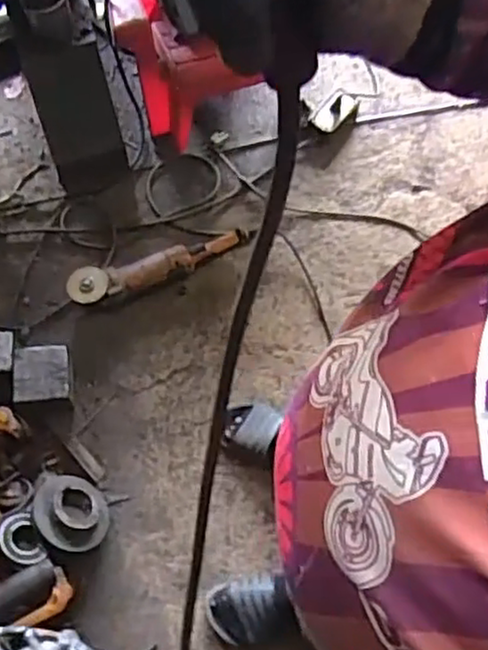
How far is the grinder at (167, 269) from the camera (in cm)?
139.8
